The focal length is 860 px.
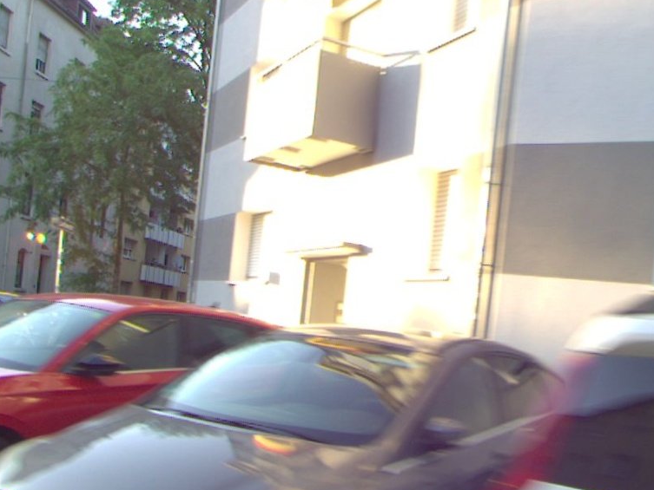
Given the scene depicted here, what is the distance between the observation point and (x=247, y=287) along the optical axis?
16173mm

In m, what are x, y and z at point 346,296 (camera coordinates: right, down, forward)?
(0.34, 0.81, 13.93)

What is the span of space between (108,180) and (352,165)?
46.7 feet

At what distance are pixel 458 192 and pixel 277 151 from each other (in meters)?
3.59

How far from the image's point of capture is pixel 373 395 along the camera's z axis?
5994 mm

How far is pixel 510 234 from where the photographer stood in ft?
28.9

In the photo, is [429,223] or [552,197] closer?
[552,197]

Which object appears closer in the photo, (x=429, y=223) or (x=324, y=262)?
(x=429, y=223)

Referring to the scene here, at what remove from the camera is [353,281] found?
474 inches

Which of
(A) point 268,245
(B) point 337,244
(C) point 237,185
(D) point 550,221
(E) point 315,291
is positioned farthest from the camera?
(C) point 237,185

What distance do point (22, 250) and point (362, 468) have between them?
43.6m

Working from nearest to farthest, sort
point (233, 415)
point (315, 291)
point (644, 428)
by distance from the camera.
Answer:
point (644, 428) → point (233, 415) → point (315, 291)

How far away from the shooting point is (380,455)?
3648 millimetres

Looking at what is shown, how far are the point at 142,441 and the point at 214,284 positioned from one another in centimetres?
1462

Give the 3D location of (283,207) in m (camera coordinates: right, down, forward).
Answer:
(-0.71, -0.59, 15.04)

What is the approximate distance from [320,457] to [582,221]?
5.55 meters

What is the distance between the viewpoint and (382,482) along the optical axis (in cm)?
355

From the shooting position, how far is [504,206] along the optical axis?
8912 mm

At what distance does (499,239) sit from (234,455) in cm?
587

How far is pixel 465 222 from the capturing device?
377 inches

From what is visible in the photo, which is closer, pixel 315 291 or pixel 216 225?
pixel 315 291

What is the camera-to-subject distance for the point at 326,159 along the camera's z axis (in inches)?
513

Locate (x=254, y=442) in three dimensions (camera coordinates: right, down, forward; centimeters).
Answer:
(-32, 86, 385)
